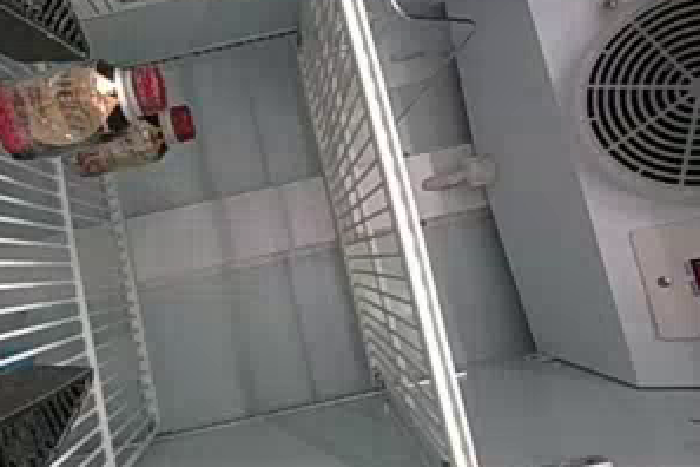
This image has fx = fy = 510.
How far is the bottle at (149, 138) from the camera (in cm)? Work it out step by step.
Physical span ≈ 12.8 cm
Opposite edges: (83, 176), (190, 116)
Span in the image = √((190 - 83)² + (176 - 116)²) = 123 px
Depth = focal length × physical span / span in the image = 510 × 12.8 / 123 = 53.1 cm
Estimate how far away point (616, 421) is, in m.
0.399
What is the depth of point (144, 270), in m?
0.652
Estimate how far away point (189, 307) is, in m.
0.656
